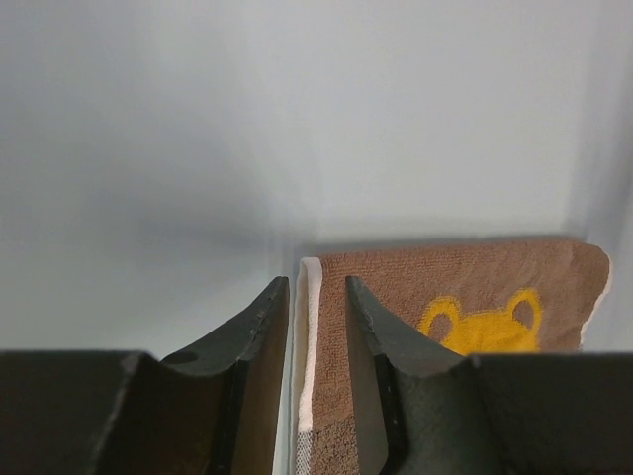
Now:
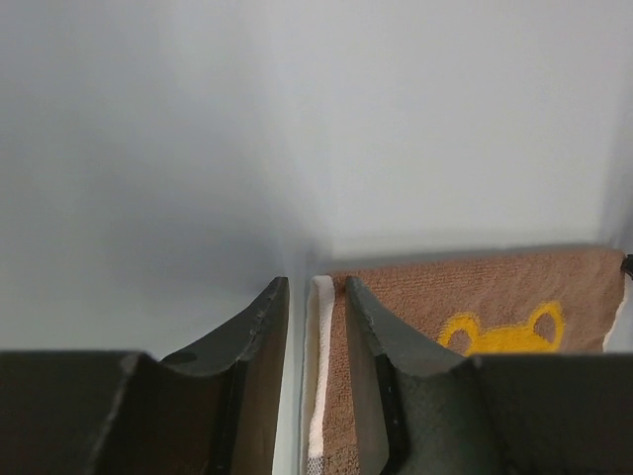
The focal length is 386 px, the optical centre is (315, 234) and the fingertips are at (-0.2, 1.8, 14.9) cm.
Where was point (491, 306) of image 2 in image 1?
[470, 291]
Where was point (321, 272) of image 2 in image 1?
[309, 254]
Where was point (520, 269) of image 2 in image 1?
[498, 256]
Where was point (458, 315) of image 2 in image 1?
[439, 298]
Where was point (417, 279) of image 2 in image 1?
[400, 262]
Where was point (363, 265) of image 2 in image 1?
[348, 248]
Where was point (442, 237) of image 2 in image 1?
[423, 225]
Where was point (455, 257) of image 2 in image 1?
[436, 243]
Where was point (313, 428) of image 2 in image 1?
[302, 404]
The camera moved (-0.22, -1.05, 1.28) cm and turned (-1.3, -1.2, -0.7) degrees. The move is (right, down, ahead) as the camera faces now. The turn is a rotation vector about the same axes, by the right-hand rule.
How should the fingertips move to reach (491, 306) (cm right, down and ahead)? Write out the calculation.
Match in image 1: (470, 291)
Lens distortion: small
With the camera's turn undone = (470, 291) rotated by (1.3, 1.2, 0.7) degrees = (478, 284)
Parallax in y = 284 - 306 = -22 px
Pixels from centre = 284 - 234 = 50 px
Depth = (focal length × move down - pixels from centre × move ahead) / parallax = (386 × (-1.05) - 50 × 1.28) / (-22) = (-405.3 - 64) / (-22) = -469.3 / (-22) = 21.3 cm
Right of the camera = (x - centre x) × depth / focal length = (491 - 315) × 21.3 / 386 = 9.7 cm
Down from the camera = (y - centre y) × depth / focal length = (306 - 234) × 21.3 / 386 = 4.0 cm
Offset = (right, down, depth) - fingertips = (9.7, 4.0, 21.3) - (-0.2, 1.8, 14.9) = (9.9, 2.2, 6.4) cm
Would closing now pinch that exact spot? no
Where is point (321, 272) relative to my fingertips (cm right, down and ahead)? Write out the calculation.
Match in image 1: (309, 254)
Lens distortion: small
With the camera's turn undone = (309, 254) rotated by (1.3, 1.2, 0.7) degrees = (317, 245)
Parallax in y = 245 - 272 = -27 px
Pixels from centre = 245 - 234 = 11 px
Depth = (focal length × move down - pixels from centre × move ahead) / parallax = (386 × (-1.05) - 11 × 1.28) / (-27) = (-405.3 - 14.08) / (-27) = -419.38 / (-27) = 15.5 cm
Right of the camera = (x - centre x) × depth / focal length = (321 - 315) × 15.5 / 386 = 0.2 cm
Down from the camera = (y - centre y) × depth / focal length = (272 - 234) × 15.5 / 386 = 1.5 cm
Offset = (right, down, depth) - fingertips = (0.2, 1.5, 15.5) - (-0.2, 1.8, 14.9) = (0.4, -0.3, 0.6) cm
Would closing now pinch that exact spot? maybe
